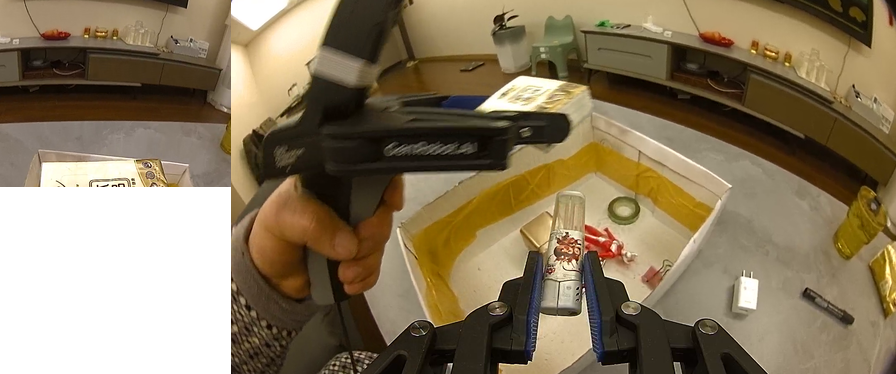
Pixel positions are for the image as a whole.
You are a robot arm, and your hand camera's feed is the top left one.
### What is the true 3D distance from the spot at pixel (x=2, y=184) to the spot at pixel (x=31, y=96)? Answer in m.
1.358

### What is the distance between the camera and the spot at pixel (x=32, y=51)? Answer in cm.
167.7

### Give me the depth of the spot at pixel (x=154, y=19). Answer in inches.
70.2

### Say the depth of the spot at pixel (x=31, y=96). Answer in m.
1.596

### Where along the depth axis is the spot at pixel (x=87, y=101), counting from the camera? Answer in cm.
161.8

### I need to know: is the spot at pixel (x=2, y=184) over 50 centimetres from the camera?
No.

